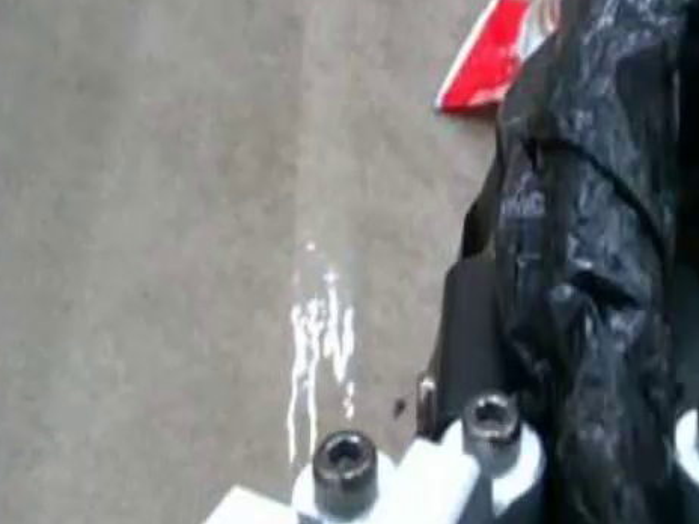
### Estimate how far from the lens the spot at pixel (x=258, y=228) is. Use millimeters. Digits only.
587

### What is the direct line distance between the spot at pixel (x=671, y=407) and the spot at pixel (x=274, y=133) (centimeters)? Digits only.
56.1

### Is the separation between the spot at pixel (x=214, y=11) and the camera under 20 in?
No.

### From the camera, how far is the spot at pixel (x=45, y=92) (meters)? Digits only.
0.624

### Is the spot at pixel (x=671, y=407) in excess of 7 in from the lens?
No.

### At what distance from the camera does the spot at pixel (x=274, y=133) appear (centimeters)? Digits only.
63.4

